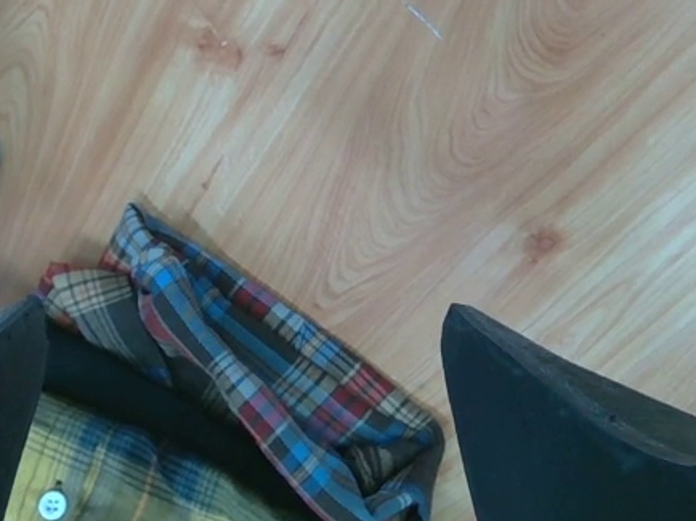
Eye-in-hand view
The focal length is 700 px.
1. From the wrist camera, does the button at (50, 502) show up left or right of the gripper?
Left.
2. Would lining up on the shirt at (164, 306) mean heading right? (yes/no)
No.
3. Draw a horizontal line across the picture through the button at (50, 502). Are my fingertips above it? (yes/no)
Yes.
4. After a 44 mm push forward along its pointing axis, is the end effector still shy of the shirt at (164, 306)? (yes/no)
Yes.
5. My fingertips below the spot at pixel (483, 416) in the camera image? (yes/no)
No.
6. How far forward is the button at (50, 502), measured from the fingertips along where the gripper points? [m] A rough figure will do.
0.02 m.
